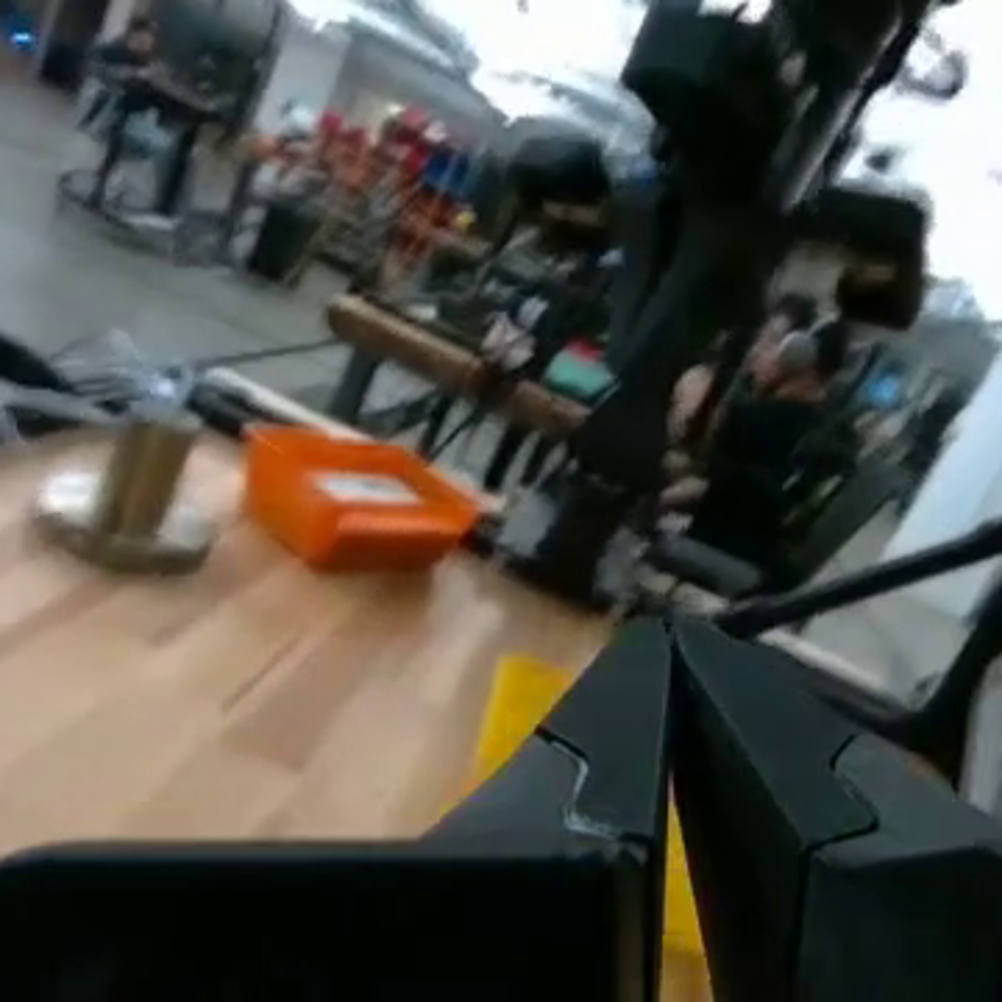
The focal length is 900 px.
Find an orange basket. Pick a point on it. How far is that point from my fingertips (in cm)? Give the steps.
Where the fingertips would meet: at (685, 666), depth ≈ 11.0 cm
Orange basket: at (346, 496), depth ≈ 66.1 cm
Forward = object depth − fingertip depth = 66.1 − 11.0 = 55.1 cm
Right of the fingertips ≈ -19.7 cm
Down from the fingertips ≈ -2.8 cm
Straight-line distance = √(forward² + right² + down²) = √(55.1² + (-19.7)² + (-2.8)²) = 58.6 cm
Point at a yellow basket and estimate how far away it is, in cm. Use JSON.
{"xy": [530, 686], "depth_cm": 49.1}
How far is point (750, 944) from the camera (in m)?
0.072
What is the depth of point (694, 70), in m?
0.343
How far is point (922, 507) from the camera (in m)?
4.181
